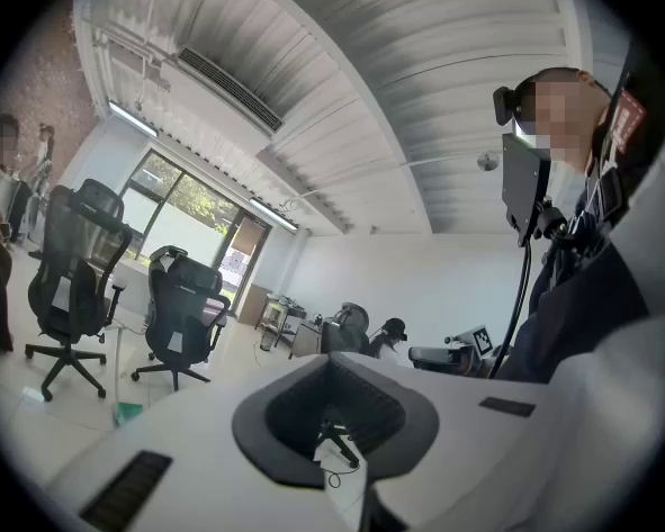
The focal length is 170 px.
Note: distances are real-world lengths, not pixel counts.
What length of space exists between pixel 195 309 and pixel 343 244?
197.46 inches

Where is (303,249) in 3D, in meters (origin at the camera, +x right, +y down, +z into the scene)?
(-1.260, -0.729, 7.258)

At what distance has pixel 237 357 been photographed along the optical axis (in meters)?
3.506

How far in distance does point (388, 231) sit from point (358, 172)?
239.8 centimetres

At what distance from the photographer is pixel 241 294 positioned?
20.694ft

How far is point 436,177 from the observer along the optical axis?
2748 mm

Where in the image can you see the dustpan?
[127, 411]

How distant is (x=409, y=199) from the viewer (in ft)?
11.878

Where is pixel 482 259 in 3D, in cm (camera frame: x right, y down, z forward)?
(350.1, -15.8, 321.8)

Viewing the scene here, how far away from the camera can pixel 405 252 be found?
4458 millimetres

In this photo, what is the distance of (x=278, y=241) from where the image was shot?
7007 millimetres

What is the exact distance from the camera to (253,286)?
6.134 metres

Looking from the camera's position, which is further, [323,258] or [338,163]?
[323,258]

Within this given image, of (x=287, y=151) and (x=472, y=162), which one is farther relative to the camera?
(x=287, y=151)

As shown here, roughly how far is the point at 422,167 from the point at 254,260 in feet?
21.339

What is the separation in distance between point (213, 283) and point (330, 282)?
4.329 meters

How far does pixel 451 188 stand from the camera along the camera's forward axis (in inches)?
110.73

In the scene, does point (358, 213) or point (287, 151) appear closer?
point (287, 151)
